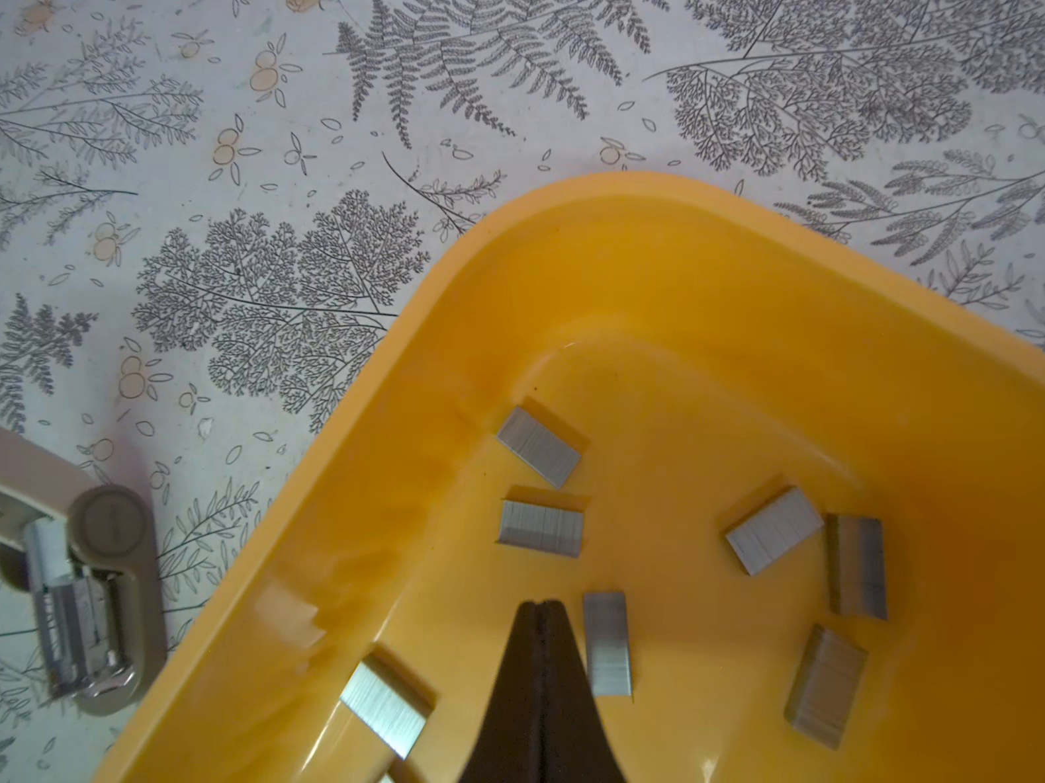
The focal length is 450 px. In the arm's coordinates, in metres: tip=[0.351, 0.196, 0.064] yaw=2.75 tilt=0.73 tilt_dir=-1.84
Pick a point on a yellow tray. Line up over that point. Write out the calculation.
Yellow tray: pixel (670, 195)
Where the gripper would land: (554, 586)
Gap right in the image: about 0.032 m
Gap up in the image: about 0.083 m
Image right, in the arm's axes = (cos(yaw), sin(yaw)) = (cos(2.75), sin(2.75)) = (-0.924, 0.382)
Image up, in the arm's axes = (-sin(yaw), cos(yaw)) = (-0.382, -0.924)
Move = gap right * image right + gap up * image up = 0.032 * (-0.924, 0.382) + 0.083 * (-0.382, -0.924) = (-0.061, -0.064) m
Target = tip + move = (0.351, 0.196) + (-0.061, -0.064) = (0.290, 0.132) m
Distance to move = sqrt((-0.061)^2 + (-0.064)^2) = 0.088 m
Already lined up (within 0.02 m)? 0.088 >= 0.02, so no
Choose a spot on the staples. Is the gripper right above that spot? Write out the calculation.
Staples: pixel (607, 643)
Where the gripper would land: (554, 586)
Gap right in the image: about 0.016 m
Gap up in the image: about -0.014 m
Image right, in the arm's axes = (cos(yaw), sin(yaw)) = (cos(2.75), sin(2.75)) = (-0.924, 0.382)
Image up, in the arm's axes = (-sin(yaw), cos(yaw)) = (-0.382, -0.924)
Move = gap right * image right + gap up * image up = 0.016 * (-0.924, 0.382) + (-0.014) * (-0.382, -0.924) = (-0.009, 0.019) m
Target = tip + move = (0.351, 0.196) + (-0.009, 0.019) = (0.342, 0.215) m
Distance to move = sqrt((-0.009)^2 + 0.019^2) = 0.021 m
Lined up (within 0.02 m)? 0.021 >= 0.02, so no
